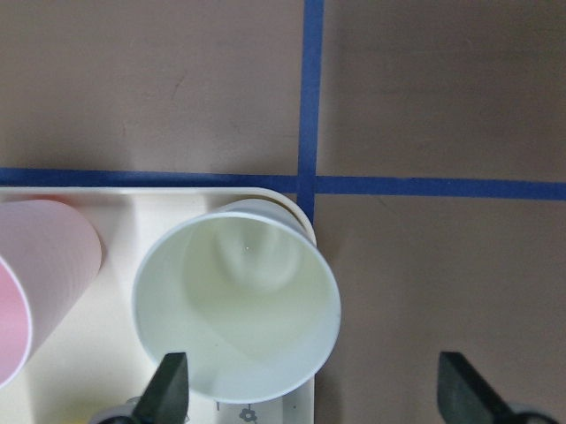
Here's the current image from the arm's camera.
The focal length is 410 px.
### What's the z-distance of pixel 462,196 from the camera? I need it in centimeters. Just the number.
22.5

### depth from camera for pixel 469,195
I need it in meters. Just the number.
0.225

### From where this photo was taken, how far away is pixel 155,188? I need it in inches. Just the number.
8.8

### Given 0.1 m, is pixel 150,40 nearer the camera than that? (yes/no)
No.

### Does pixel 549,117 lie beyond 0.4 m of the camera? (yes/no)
No.

